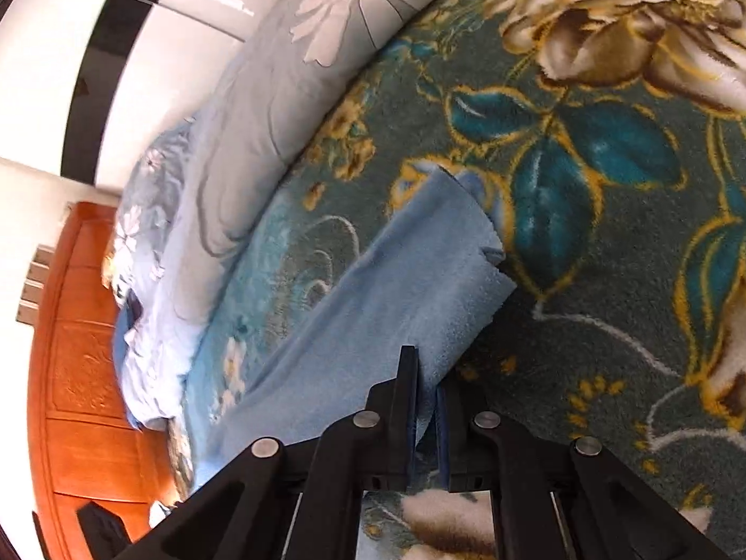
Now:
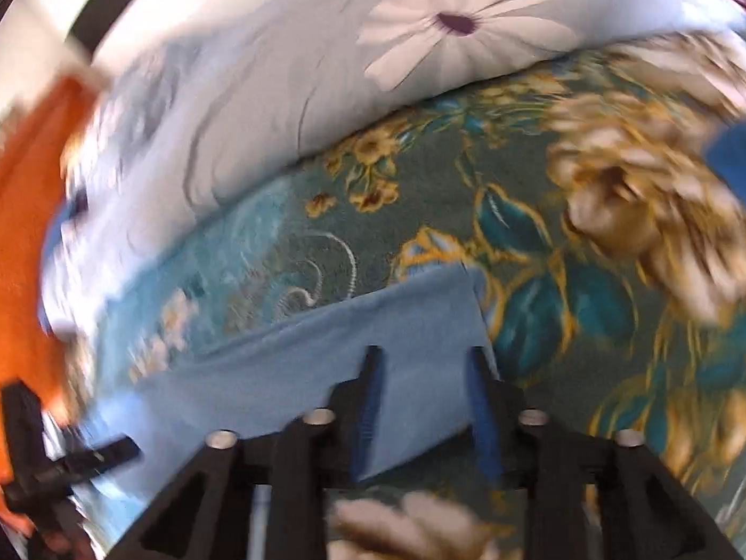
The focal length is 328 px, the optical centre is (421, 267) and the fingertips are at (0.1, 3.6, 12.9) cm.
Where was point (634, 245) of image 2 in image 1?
[628, 64]
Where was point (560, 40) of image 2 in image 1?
out of view
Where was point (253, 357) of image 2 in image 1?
[289, 366]
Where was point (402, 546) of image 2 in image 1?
[482, 539]
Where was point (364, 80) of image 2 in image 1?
[306, 65]
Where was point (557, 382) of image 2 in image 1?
[608, 259]
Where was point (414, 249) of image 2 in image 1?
[402, 186]
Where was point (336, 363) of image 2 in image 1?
[358, 337]
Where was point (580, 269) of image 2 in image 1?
[580, 116]
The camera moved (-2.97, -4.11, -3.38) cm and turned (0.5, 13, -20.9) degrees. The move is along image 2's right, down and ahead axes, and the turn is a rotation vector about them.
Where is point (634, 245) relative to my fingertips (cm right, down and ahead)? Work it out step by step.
In image 1: (628, 64)
Lens distortion: too large to triangulate
Depth ≈ 15.7 cm
Right of the camera ≈ 12.1 cm
Down from the camera ≈ -1.3 cm
Offset = (right, down, depth) - fingertips = (12.1, -1.3, 15.7) - (0.1, 3.6, 12.9) = (12.0, -4.9, 2.8) cm
Between the fingers? no
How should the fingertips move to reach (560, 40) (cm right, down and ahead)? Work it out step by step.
In image 1: out of view, so can't triangulate
Depth ≈ 20.5 cm
Right of the camera ≈ 11.5 cm
Down from the camera ≈ -18.8 cm
Offset = (right, down, depth) - fingertips = (11.5, -18.8, 20.5) - (0.1, 3.6, 12.9) = (11.4, -22.4, 7.6) cm
Between the fingers? no
